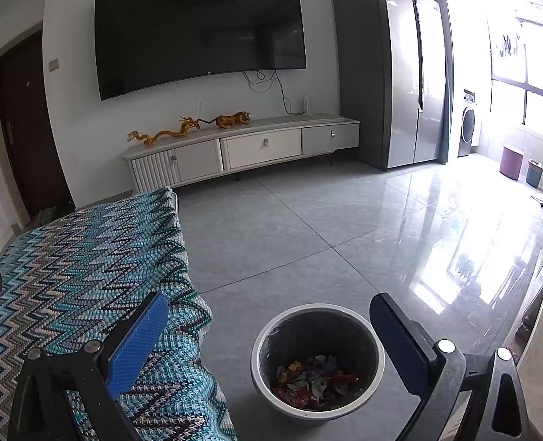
Prompt: What's the camera's distance to point (x=299, y=122)?
Response: That's 169.8 cm.

Prompt: What distance is point (x=303, y=313) from the camera at?
Response: Maybe 48.3 cm.

Prompt: I want to know how far point (x=445, y=143) is from the camera.
Response: I'd estimate 196.7 cm.

Prompt: I want to know how far the knitted blanket at pixel (x=75, y=267) is from the camera.
Response: Looks like 31.0 cm.

